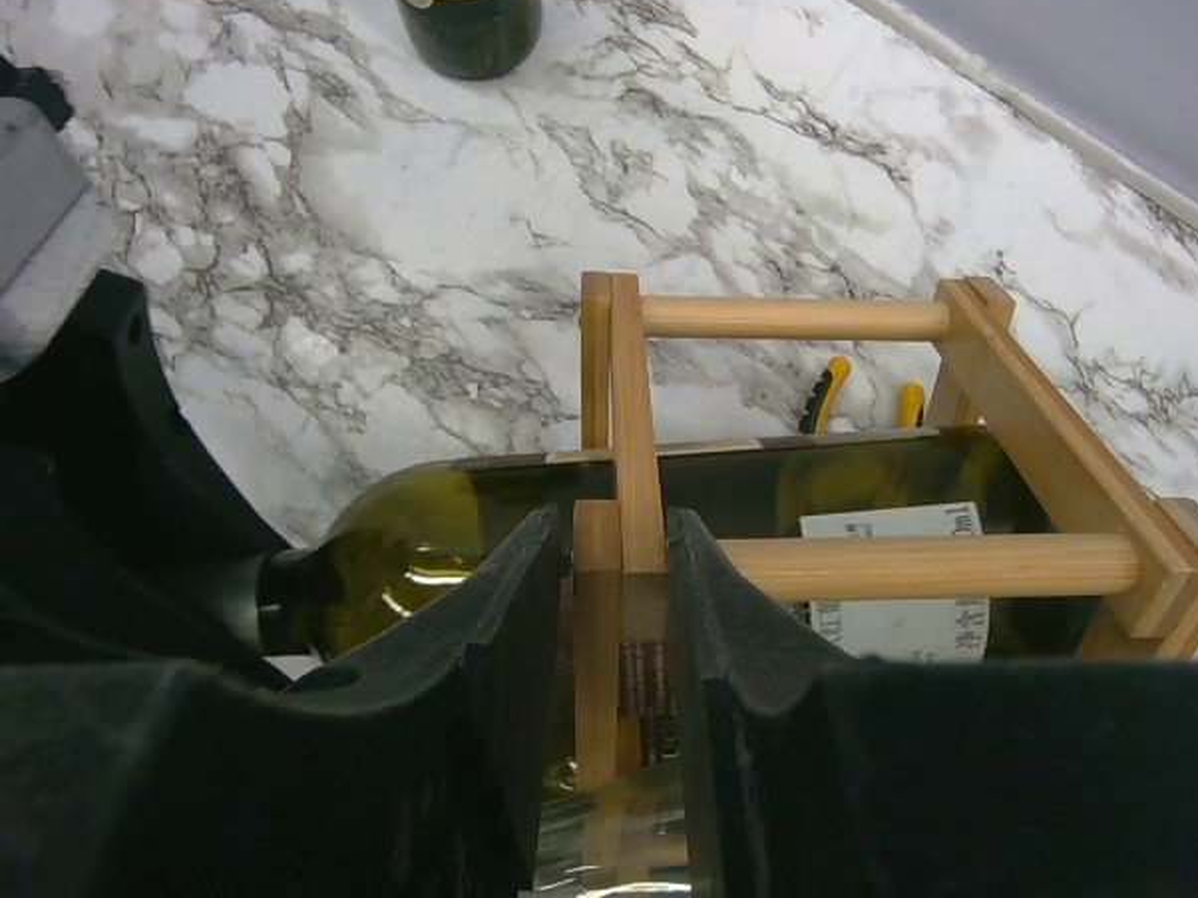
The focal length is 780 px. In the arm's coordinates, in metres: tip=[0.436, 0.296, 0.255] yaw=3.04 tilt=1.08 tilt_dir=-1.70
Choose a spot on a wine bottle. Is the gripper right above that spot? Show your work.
Wine bottle: at (466, 0)
Spot straight below the gripper: (612, 528)
Offset right in the picture ≈ -0.065 m
Offset up in the picture ≈ 0.253 m
Picture right, in the arm's axes = (cos(yaw), sin(yaw)) = (cos(3.04), sin(3.04)) = (-0.995, 0.101)
Picture up, in the arm's axes = (-sin(yaw), cos(yaw)) = (-0.101, -0.995)
Move = offset right × picture right + offset up × picture up = -0.065 × (-0.995, 0.101) + 0.253 × (-0.101, -0.995) = (0.039, -0.258) m
Target = tip + move = (0.436, 0.296) + (0.039, -0.258) = (0.475, 0.038) m
Distance to move = √(0.039² + (-0.258)²) = 0.261 m
Lined up (within 0.02 m)? 0.261 ≥ 0.02, so no
